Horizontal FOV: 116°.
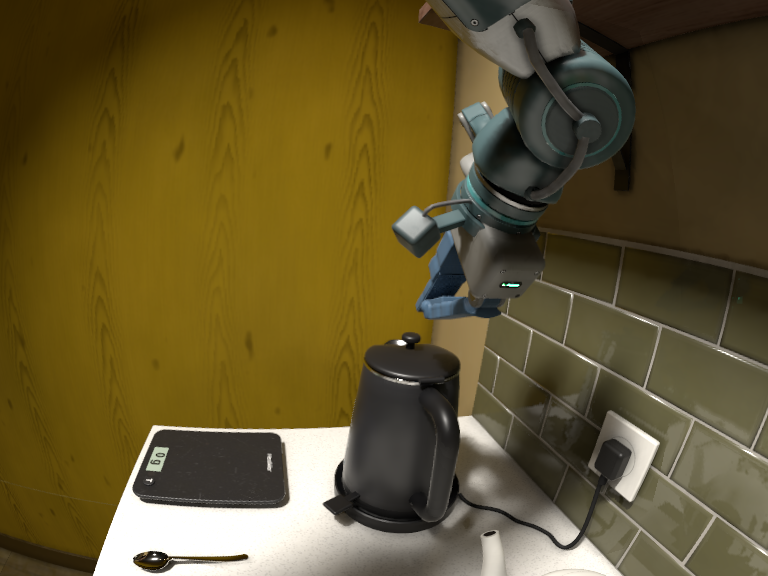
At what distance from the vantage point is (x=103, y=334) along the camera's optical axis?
72.5 cm

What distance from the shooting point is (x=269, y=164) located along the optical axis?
2.482 ft

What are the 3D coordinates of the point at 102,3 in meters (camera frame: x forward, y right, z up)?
(0.539, -0.672, 0.680)

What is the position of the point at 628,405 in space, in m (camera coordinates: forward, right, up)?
(0.365, 0.286, -0.138)

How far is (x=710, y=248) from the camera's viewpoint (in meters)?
0.274

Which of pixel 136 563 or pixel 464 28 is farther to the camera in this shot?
pixel 136 563

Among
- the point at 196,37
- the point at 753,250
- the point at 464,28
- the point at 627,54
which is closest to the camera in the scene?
the point at 464,28

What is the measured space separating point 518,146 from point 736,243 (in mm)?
256

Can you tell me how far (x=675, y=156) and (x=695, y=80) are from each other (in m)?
0.092

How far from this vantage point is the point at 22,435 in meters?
0.689

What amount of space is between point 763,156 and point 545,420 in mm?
454

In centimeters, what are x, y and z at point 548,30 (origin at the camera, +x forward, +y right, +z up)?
(14.6, 8.2, 12.8)

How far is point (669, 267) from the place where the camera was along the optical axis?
1.055 ft

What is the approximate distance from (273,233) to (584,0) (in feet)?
2.324

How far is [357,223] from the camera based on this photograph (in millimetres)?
837

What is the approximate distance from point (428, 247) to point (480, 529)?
1.305 ft

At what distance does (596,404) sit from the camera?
41.5cm

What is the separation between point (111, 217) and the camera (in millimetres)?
680

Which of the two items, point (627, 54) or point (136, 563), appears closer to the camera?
point (136, 563)

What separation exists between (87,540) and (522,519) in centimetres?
137.4

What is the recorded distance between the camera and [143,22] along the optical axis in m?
0.590

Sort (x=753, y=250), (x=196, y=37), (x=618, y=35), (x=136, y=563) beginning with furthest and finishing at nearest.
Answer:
1. (x=196, y=37)
2. (x=618, y=35)
3. (x=136, y=563)
4. (x=753, y=250)
